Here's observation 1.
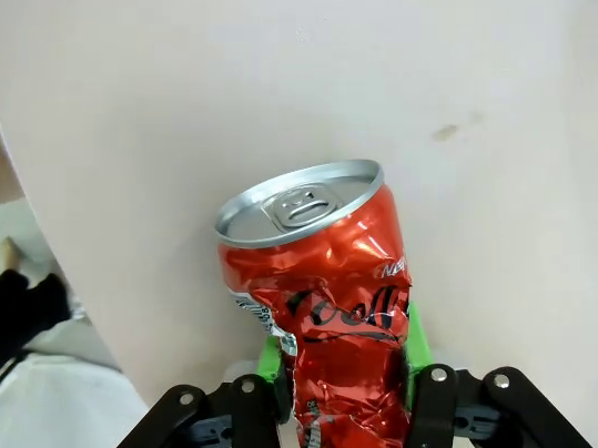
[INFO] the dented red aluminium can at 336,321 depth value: 0.107 meters
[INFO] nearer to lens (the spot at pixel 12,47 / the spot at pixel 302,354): The spot at pixel 302,354
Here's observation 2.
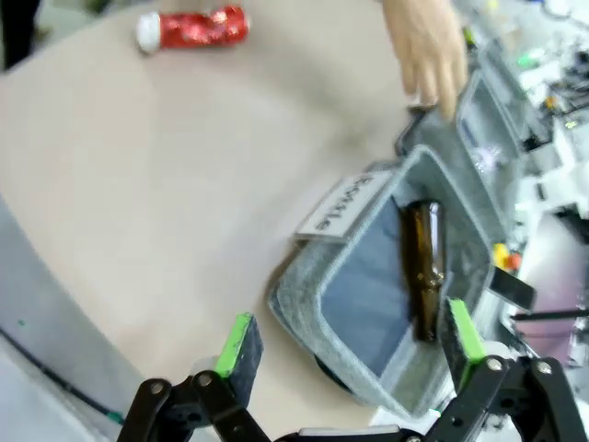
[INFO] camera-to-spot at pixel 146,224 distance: 0.299 meters
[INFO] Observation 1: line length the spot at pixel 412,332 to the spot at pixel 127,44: 0.145 meters
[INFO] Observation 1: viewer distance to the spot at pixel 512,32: 0.136 meters
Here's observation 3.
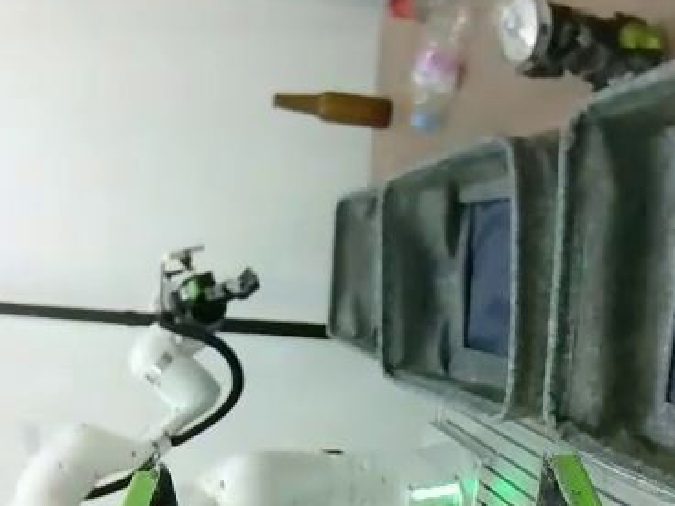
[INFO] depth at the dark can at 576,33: 0.406 meters
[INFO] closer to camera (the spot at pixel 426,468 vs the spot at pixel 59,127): The spot at pixel 426,468
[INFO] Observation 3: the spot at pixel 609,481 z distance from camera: 0.493 meters
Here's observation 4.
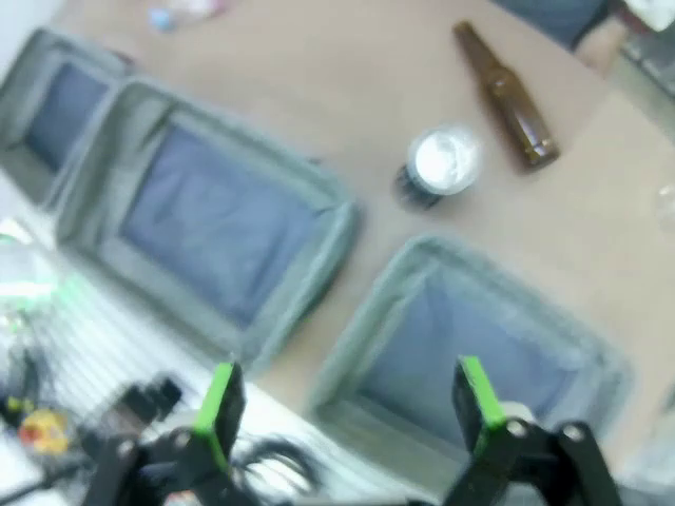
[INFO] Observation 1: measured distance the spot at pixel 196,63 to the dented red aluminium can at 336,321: 0.102 meters
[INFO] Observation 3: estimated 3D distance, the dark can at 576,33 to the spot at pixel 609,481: 0.348 meters
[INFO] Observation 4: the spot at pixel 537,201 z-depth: 0.389 meters
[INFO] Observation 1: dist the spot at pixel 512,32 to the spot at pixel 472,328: 0.133 meters
